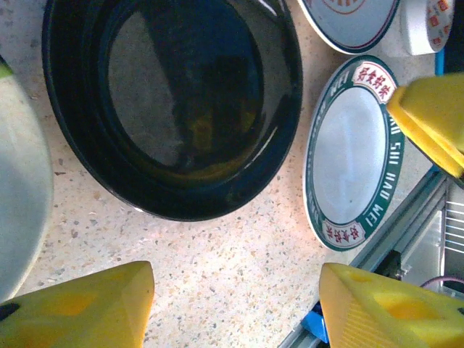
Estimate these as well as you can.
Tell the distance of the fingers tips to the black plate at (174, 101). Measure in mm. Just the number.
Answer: 99
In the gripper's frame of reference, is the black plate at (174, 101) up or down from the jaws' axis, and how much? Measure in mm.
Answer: 38 up
